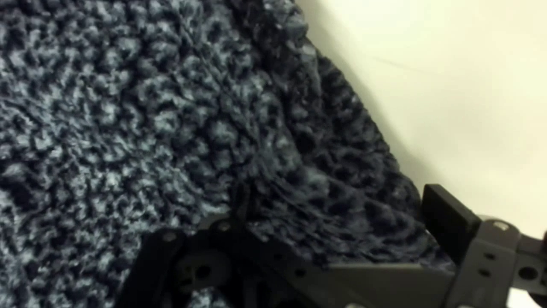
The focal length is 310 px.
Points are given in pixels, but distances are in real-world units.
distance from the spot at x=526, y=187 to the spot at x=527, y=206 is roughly 1.2 cm
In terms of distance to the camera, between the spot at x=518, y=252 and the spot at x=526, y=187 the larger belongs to the spot at x=526, y=187.
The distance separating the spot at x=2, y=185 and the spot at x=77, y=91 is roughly 8.1 cm.
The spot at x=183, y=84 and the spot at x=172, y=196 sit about 6.5 cm from each other.
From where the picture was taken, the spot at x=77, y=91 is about 16.1 cm away.
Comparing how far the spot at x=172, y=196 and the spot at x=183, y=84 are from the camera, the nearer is the spot at x=183, y=84.
